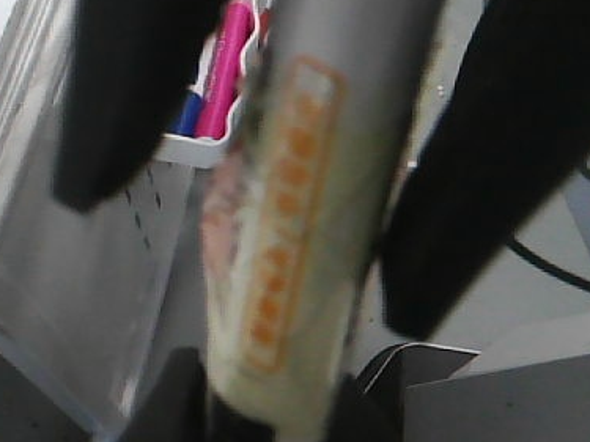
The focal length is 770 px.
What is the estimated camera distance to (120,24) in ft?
0.216

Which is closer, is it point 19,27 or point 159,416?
point 159,416

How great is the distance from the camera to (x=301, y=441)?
0.084m

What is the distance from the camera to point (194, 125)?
0.432 metres

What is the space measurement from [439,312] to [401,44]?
2.6 centimetres

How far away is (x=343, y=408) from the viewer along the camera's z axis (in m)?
0.095

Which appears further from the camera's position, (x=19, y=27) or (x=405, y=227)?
(x=19, y=27)

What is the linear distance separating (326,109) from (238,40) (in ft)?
1.312

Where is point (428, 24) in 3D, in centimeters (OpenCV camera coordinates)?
(1.1, -1.6, 6.3)

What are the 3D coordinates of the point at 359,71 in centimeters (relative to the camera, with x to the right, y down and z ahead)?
(0.5, -1.2, 6.4)

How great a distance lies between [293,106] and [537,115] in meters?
0.020

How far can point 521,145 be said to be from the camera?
6.4cm

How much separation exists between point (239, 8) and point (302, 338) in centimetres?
41.2

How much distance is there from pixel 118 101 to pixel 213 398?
0.034 m

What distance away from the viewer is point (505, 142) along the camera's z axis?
0.211 ft

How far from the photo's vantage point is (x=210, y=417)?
85 millimetres

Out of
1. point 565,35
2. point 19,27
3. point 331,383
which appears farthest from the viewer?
point 19,27

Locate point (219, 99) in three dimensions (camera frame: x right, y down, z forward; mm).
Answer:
(-43, -68, 432)

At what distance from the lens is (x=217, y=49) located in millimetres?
452

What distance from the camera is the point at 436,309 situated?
2.94 inches

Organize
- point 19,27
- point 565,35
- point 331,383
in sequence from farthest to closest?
1. point 19,27
2. point 331,383
3. point 565,35
